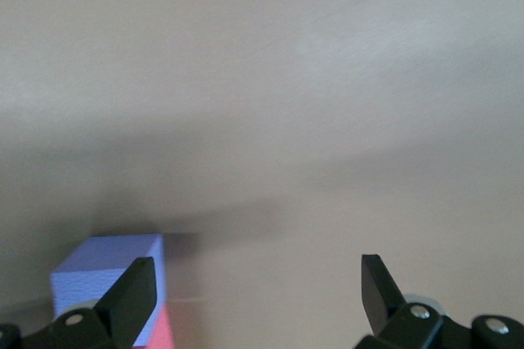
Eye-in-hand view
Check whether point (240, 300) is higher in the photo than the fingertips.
No.
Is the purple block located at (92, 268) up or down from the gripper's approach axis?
To aim directly at the purple block located at (92, 268), the end effector must shift, in its own frame, down.
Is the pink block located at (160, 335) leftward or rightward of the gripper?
Left, that's it.
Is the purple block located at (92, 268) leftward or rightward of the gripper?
Left, that's it.
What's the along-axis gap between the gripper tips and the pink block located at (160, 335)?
The pink block located at (160, 335) is 11.9 centimeters ahead.
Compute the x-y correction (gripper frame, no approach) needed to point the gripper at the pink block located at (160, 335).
To center the pink block located at (160, 335) on the tool axis, the gripper moves 9.2 centimeters left and 12.7 centimeters down.
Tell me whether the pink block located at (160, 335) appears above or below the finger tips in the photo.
The pink block located at (160, 335) appears below the finger tips in the photo.
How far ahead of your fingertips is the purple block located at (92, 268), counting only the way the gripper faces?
About 7.3 centimeters along the axis.
